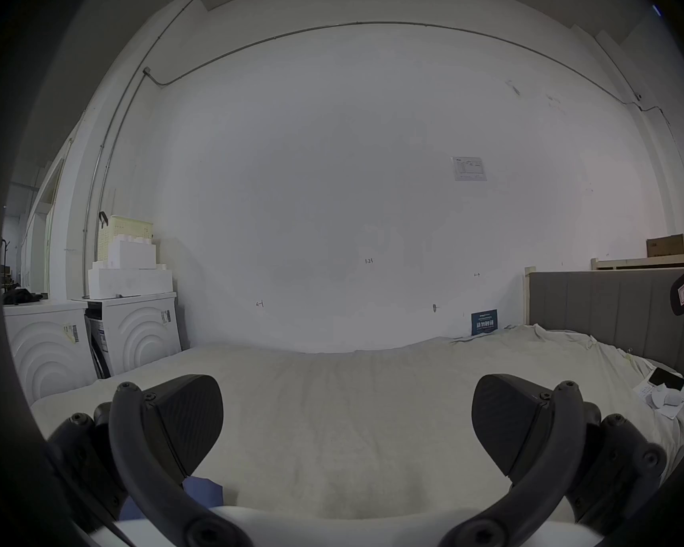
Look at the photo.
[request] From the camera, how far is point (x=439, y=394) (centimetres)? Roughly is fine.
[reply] Somewhere near 58 centimetres.
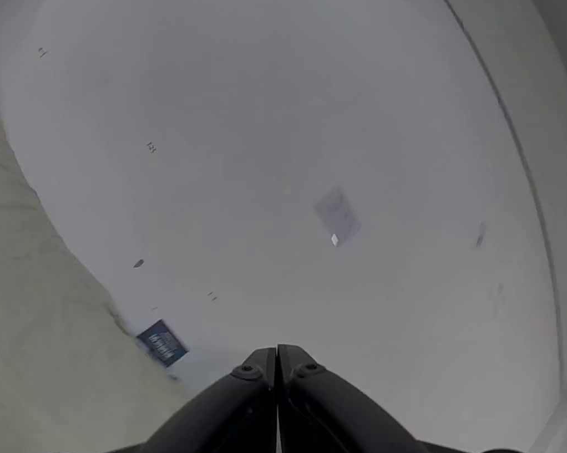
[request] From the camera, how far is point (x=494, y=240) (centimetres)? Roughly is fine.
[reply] Somewhere near 185 centimetres.
